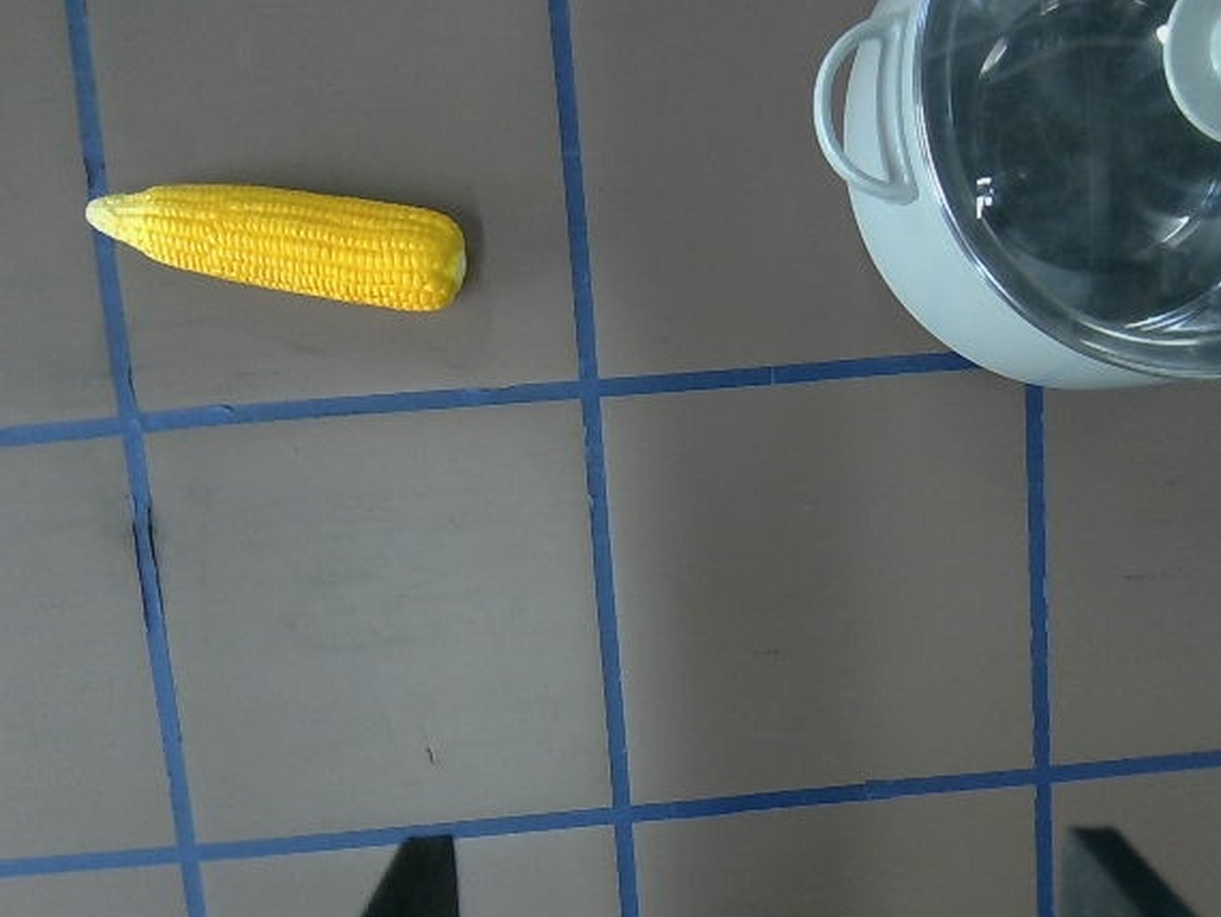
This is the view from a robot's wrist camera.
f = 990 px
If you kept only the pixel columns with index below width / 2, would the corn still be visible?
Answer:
yes
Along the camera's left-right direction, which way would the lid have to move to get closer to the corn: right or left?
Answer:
left
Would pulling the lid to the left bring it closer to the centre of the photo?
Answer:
yes
